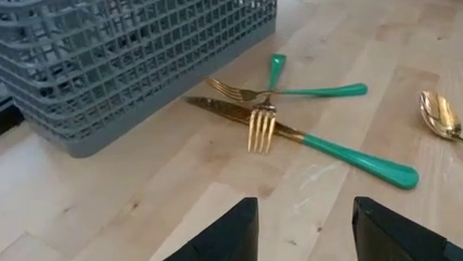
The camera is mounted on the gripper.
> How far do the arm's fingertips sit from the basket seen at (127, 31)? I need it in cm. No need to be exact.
25 centimeters
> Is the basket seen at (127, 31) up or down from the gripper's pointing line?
up
